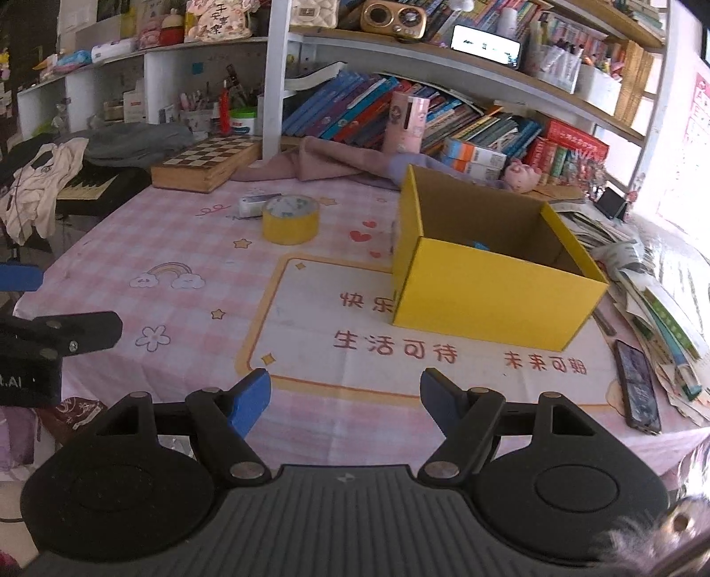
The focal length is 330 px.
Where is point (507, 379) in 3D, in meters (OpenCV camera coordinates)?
(0.184, 0.094, 0.331)

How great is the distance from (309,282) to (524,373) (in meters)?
0.287

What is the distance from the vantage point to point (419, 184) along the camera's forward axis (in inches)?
18.57

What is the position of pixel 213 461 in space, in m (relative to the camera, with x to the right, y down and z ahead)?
(-0.026, 0.034, 0.057)

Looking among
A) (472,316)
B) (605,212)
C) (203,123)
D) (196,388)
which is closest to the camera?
(196,388)

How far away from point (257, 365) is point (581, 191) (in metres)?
0.802

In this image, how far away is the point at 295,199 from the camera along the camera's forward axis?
0.498m

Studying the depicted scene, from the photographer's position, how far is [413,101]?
0.610 metres

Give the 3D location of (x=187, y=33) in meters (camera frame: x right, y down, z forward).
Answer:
(-0.395, -0.664, 0.570)

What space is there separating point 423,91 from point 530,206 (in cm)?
41.9

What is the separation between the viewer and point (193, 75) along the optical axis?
856 millimetres

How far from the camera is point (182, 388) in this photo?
0.934 feet

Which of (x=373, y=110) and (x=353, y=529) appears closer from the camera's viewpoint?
(x=353, y=529)

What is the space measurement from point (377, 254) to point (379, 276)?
5.4 cm

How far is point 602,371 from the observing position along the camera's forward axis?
35.0 centimetres

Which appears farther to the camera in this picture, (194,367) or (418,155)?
(418,155)

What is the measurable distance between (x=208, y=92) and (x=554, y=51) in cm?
98.6

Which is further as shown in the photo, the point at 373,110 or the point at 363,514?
the point at 373,110

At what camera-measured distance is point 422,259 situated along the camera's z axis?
308 millimetres

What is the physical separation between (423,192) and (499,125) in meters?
0.431

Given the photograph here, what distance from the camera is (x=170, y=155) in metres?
0.612

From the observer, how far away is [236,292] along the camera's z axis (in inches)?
15.05

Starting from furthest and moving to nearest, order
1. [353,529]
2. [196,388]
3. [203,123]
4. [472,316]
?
[203,123], [472,316], [196,388], [353,529]
